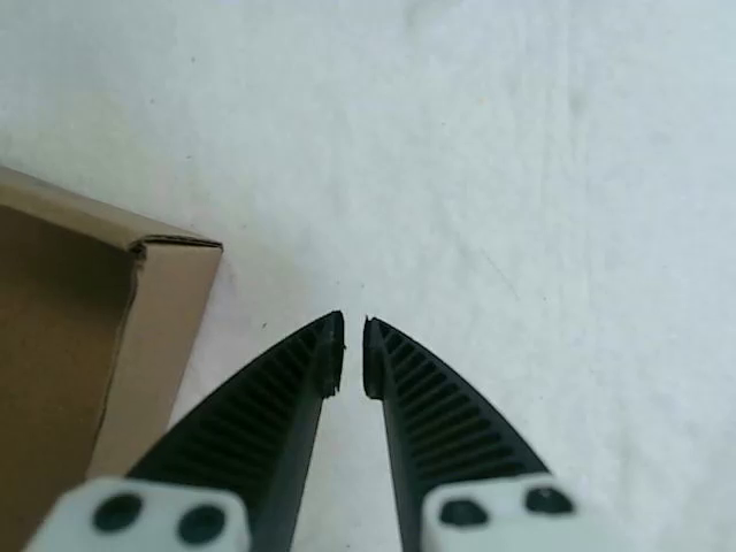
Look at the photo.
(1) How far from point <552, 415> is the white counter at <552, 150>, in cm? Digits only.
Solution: 8.3
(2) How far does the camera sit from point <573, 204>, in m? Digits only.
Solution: 0.161
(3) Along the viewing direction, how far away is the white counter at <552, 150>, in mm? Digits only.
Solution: 162
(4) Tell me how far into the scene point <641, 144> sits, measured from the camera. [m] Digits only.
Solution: 0.160
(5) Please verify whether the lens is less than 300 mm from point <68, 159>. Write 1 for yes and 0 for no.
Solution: 1
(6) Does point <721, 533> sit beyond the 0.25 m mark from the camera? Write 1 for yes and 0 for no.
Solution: 0
